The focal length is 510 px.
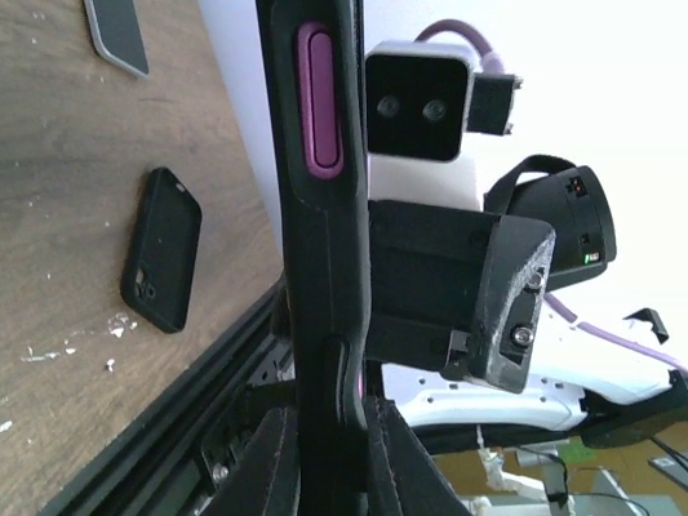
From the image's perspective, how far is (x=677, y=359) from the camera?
431 millimetres

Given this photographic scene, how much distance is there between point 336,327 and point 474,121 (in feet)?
0.50

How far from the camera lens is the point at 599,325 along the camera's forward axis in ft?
1.35

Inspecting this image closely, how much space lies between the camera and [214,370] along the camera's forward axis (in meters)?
0.50

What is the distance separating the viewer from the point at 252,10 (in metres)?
0.72

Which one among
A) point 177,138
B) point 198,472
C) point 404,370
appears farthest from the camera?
point 177,138

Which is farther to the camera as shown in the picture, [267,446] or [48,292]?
[48,292]

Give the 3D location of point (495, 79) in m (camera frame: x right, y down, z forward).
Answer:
(0.057, -0.067, 0.191)

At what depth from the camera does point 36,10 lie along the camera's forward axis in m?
0.37

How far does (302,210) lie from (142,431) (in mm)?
374

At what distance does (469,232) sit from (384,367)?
0.957ft

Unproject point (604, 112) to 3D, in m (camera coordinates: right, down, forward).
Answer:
(0.346, -0.193, 0.674)

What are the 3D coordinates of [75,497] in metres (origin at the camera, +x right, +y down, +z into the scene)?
(-0.168, 0.149, 0.309)

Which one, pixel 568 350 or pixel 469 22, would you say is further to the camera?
pixel 469 22

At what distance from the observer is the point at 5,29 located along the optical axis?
341 millimetres

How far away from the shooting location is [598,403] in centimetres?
46.5

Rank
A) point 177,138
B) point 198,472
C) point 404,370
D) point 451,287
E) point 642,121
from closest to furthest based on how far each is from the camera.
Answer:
point 451,287, point 198,472, point 404,370, point 177,138, point 642,121

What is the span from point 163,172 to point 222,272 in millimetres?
136

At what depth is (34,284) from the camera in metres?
0.31

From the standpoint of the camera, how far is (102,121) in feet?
1.37

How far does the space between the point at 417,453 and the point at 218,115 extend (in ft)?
2.12

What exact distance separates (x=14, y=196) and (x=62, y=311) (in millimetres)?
81

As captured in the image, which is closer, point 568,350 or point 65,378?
point 65,378
